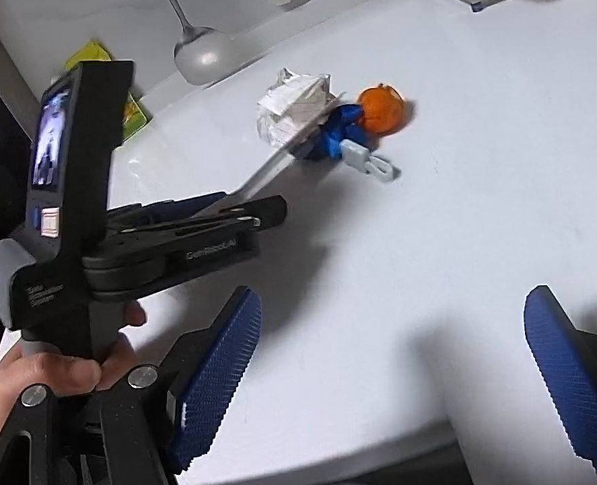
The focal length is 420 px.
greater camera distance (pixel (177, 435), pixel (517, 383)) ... pixel (517, 383)
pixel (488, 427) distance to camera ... 13 cm
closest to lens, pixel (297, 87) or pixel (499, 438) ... pixel (499, 438)
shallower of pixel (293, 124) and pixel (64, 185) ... pixel (64, 185)
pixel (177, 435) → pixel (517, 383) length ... 12 cm
